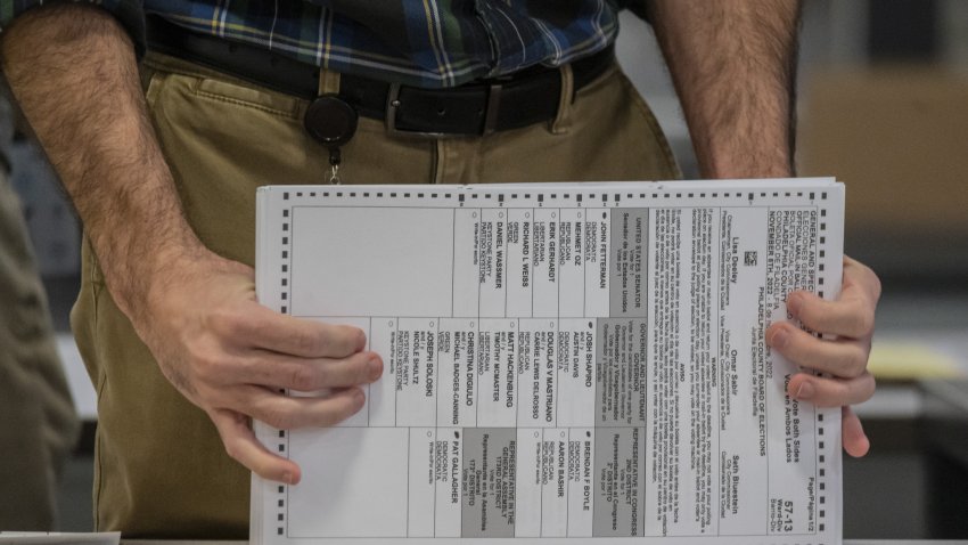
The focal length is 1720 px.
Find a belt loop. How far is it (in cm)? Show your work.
Pixel: (564, 102)
Edge pixels: (560, 133), (569, 64)
Span in the image = sqrt((569 - 560)^2 + (133 - 64)^2) = 70 px
Actual span: about 4.7 cm
Distance from the camera = focal length * actual span / span in the image = 1720 * 4.7 / 70 = 115.5 cm
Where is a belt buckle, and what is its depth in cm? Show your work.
Pixel: (442, 135)
Edge pixels: (384, 119), (497, 113)
Span in the image = sqrt((497 - 384)^2 + (119 - 113)^2) = 113 px
Actual span: about 7.3 cm
Distance from the camera = focal length * actual span / span in the image = 1720 * 7.3 / 113 = 111.1 cm
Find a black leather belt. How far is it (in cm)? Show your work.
Pixel: (390, 98)
Edge pixels: (150, 47), (557, 108)
Span in the image = sqrt((557 - 150)^2 + (108 - 47)^2) = 412 px
Actual span: about 26.4 cm
Distance from the camera = focal length * actual span / span in the image = 1720 * 26.4 / 412 = 110.2 cm
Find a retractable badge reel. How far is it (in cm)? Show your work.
Pixel: (331, 128)
Edge pixels: (327, 95), (337, 184)
Span in the image = sqrt((337 - 327)^2 + (184 - 95)^2) = 90 px
Actual span: about 5.7 cm
Distance from the camera = focal length * actual span / span in the image = 1720 * 5.7 / 90 = 108.9 cm
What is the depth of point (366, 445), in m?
0.970
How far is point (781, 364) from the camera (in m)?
0.986
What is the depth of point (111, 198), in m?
1.026
